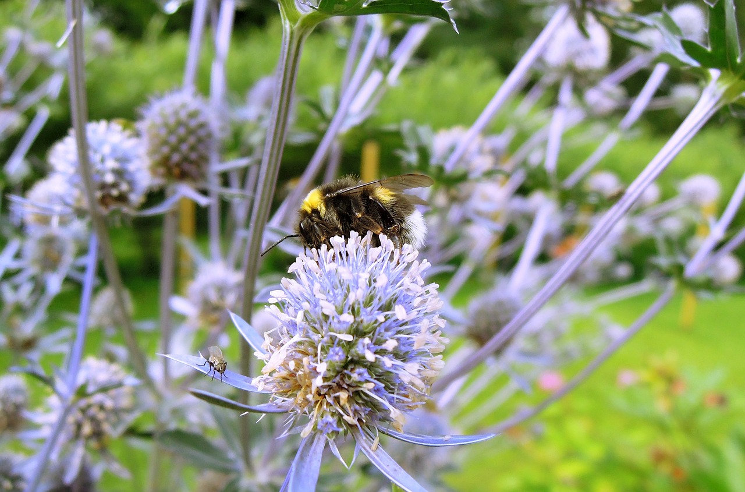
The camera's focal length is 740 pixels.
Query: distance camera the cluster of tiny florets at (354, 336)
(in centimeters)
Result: 9.3cm
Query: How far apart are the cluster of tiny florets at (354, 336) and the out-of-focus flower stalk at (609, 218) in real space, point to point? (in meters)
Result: 0.045m
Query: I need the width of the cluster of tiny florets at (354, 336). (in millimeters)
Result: 23mm
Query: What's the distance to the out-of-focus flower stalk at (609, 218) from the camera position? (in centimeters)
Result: 11.2cm
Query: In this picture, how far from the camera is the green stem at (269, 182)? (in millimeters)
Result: 93mm
